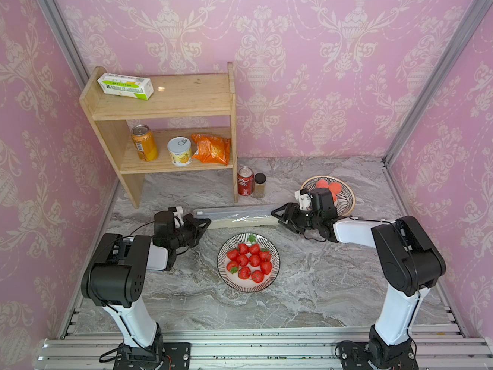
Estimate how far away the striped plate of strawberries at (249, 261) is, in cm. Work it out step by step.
True size ≈ 20.6 cm
Opposite edges: (217, 261), (281, 261)
Apparent size = 281 - 217 = 64 px
Focal length ≈ 280 px
Distance from the camera = focal length · true size / apparent size = 280 · 20.6 / 64 = 90.1 cm
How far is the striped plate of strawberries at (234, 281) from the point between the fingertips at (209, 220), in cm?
21.9
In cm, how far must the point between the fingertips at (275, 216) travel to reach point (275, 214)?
4.0
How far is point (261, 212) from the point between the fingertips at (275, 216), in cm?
5.5
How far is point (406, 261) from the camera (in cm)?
51.8
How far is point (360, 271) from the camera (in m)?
0.91
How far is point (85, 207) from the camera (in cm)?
98.8
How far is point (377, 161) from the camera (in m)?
1.25
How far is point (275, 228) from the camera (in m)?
1.01
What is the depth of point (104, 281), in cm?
48.8
